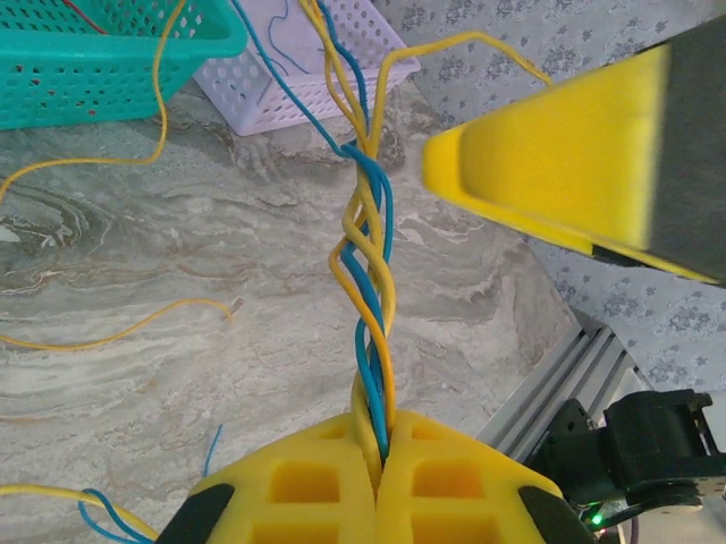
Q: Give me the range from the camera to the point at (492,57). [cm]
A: Maybe 68.9 centimeters.
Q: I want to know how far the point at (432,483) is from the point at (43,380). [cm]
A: It comes to 25.4 centimeters.
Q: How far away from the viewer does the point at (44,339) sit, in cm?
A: Close to 25.0 centimeters.
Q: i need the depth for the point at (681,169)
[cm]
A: The camera is 7.7 centimeters from the point at (681,169).
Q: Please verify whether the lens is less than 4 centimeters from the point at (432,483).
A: No
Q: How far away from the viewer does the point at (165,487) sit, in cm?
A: The point at (165,487) sits about 24.9 centimeters away.
